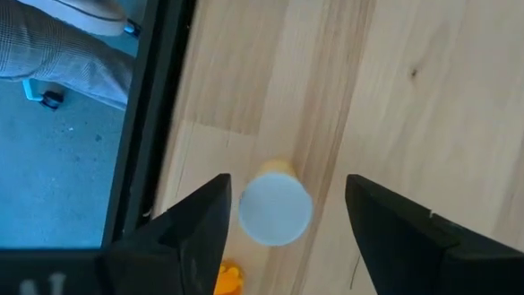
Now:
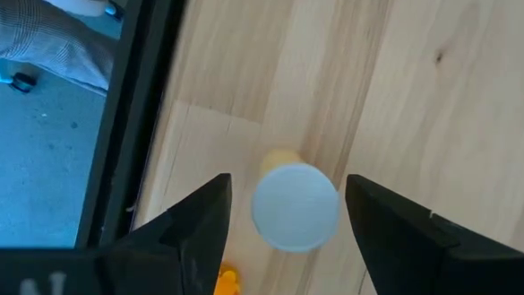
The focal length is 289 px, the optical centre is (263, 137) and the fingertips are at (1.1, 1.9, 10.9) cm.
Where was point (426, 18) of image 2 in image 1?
[400, 38]
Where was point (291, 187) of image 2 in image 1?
[272, 192]
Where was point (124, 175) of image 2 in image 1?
[140, 185]
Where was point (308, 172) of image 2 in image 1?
[286, 179]
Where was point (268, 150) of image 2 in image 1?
[263, 160]
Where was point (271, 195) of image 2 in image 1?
[256, 200]
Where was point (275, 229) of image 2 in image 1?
[260, 228]
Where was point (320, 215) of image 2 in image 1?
[295, 217]
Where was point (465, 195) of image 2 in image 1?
[447, 193]
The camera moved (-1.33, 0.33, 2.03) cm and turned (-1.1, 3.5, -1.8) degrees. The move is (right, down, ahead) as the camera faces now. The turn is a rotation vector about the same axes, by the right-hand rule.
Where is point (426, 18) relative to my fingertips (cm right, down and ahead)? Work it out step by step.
Match in image 1: (400, 38)
Lens distortion: small
With the camera's turn undone = (400, 38) rotated by (1.1, -3.5, 1.8) degrees = (383, 39)
Parallax in x = 383 - 426 = -43 px
Pixels from centre = 383 - 263 = 120 px
Depth = (focal length * move right - pixels from centre * move ahead) / parallax = (289 * (-1.33) - 120 * 2.03) / (-43) = (-384.37 - 243.6) / (-43) = -627.97 / (-43) = 14.6 cm
Right of the camera ≈ 8.4 cm
Down from the camera ≈ -6.1 cm
From the fingertips = (right, down, depth) - fingertips = (8.4, -6.1, 14.6) - (1.1, 1.9, 10.9) = (7.3, -8.0, 3.7) cm
Is that point where the fingertips would close? no
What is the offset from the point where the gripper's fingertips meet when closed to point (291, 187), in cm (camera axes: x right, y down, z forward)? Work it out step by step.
Match in image 1: (272, 192)
Lens distortion: small
With the camera's turn undone = (272, 192) rotated by (1.1, -3.5, 1.8) degrees = (253, 186)
Parallax in x = 253 - 291 = -38 px
Pixels from centre = 253 - 263 = -10 px
Depth = (focal length * move right - pixels from centre * move ahead) / parallax = (289 * (-1.33) - (-10) * 2.03) / (-38) = (-384.37 - (-20.3)) / (-38) = -364.07 / (-38) = 9.6 cm
Right of the camera = (x - centre x) * depth / focal length = (291 - 263) * 9.6 / 289 = 0.9 cm
Down from the camera = (y - centre y) * depth / focal length = (187 - 137) * 9.6 / 289 = 1.7 cm
From the fingertips = (right, down, depth) - fingertips = (0.9, 1.7, 9.6) - (1.1, 1.9, 10.9) = (-0.2, -0.2, -1.3) cm
Is that point where the fingertips would close? yes
